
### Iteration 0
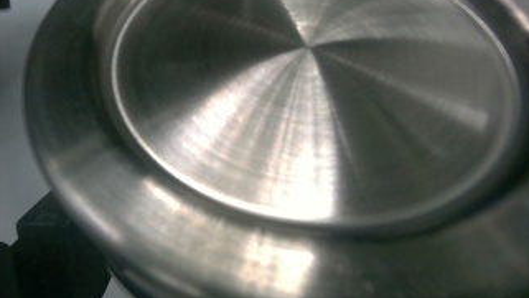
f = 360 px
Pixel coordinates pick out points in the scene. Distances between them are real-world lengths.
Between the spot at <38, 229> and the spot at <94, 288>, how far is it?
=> 18 millimetres
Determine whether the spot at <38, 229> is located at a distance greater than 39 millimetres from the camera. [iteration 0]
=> Yes
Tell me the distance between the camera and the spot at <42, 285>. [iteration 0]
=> 65 millimetres

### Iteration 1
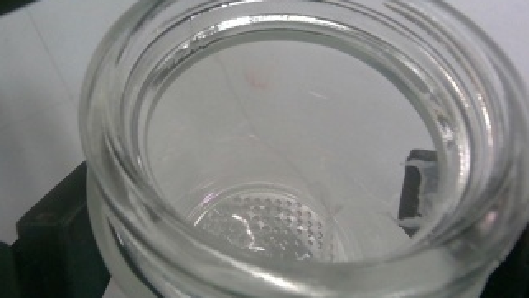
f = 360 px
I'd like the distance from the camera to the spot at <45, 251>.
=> 61 millimetres
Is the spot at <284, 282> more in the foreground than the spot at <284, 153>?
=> Yes
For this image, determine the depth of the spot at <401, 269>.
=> 66 millimetres

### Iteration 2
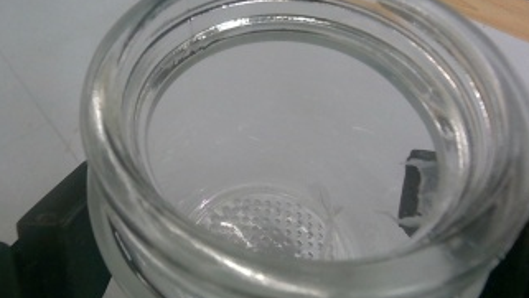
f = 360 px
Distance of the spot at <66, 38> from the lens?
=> 289 millimetres
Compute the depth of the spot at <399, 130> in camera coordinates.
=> 230 millimetres
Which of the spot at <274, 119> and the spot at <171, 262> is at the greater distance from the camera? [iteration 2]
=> The spot at <274, 119>
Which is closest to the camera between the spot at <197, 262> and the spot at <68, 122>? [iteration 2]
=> The spot at <197, 262>
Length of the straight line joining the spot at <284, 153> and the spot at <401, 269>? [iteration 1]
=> 146 millimetres
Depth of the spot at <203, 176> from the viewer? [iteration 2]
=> 196 millimetres
